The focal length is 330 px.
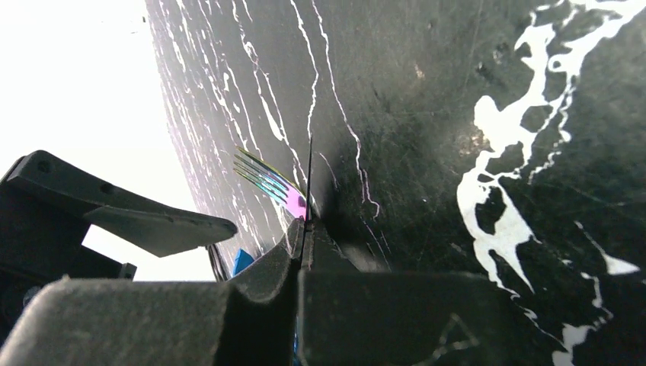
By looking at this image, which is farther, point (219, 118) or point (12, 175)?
point (219, 118)

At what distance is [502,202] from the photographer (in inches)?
2.67

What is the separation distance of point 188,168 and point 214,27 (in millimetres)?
558

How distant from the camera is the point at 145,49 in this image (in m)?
0.622

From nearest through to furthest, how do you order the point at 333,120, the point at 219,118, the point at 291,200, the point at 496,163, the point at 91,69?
the point at 496,163 → the point at 333,120 → the point at 291,200 → the point at 219,118 → the point at 91,69

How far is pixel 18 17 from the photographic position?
46.6 centimetres

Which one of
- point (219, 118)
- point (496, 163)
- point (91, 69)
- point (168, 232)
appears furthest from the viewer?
point (91, 69)

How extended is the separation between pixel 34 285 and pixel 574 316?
0.239 meters

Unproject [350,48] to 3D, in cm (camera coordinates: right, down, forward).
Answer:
(0.8, -4.0, 9.6)

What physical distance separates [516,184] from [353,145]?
56 millimetres

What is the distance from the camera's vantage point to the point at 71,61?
0.572m

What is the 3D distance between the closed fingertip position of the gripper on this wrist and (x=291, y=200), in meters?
0.028

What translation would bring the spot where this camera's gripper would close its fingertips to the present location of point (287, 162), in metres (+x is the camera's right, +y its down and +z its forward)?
(-0.011, -0.030, 0.021)

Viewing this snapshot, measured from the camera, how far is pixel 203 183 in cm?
54.7

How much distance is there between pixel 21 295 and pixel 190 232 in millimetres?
90

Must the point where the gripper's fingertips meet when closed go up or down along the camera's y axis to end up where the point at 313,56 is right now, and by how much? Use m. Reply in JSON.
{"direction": "up", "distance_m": 0.063}

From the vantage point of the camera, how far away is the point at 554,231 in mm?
60

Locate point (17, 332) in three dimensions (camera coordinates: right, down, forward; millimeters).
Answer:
(-29, 14, 31)

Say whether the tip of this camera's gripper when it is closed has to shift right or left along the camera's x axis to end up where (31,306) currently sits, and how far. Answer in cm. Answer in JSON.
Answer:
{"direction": "left", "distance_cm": 2.1}

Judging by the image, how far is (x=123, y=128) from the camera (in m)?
0.834

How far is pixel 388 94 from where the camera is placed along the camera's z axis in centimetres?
8.8

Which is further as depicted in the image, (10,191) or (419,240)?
(10,191)

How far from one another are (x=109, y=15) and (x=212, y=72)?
417 millimetres

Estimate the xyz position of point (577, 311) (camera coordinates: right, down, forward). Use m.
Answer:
(0.047, 0.023, 0.061)

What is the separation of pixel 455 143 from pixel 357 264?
7.6 centimetres

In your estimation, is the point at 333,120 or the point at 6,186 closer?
the point at 333,120

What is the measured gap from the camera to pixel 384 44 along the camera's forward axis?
83mm
